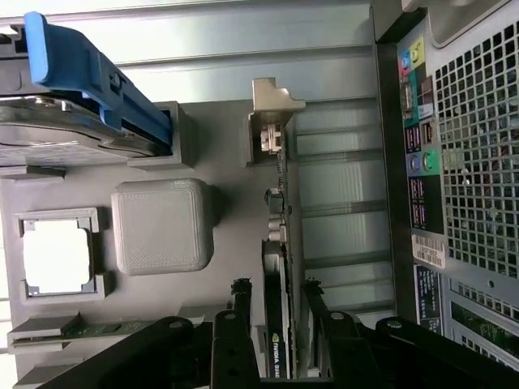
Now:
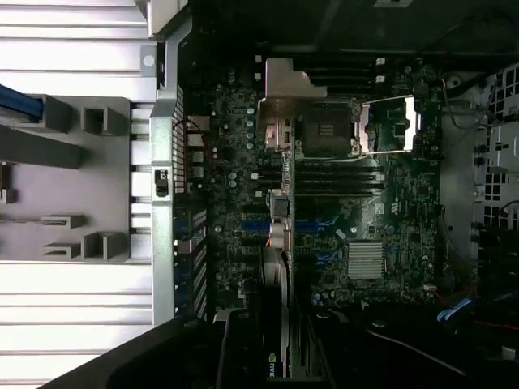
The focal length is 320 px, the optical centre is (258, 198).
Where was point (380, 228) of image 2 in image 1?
out of view
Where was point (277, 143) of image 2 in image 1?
moved
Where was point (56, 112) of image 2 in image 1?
[186, 134]
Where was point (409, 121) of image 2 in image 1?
out of view
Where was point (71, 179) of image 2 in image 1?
hidden
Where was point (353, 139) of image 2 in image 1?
out of view
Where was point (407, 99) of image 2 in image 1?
out of view
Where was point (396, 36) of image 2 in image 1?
out of view
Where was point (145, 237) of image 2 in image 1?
hidden
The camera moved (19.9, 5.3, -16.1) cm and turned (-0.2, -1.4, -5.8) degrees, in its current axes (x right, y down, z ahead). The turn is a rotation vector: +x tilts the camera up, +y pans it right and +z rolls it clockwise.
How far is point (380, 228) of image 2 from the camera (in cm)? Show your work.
Same point in image 1: out of view, so can't triangulate
Depth ≈ 39.2 cm
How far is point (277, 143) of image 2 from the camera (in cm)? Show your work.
Same point in image 1: it moved, so can't triangulate
Depth ≈ 14.9 cm
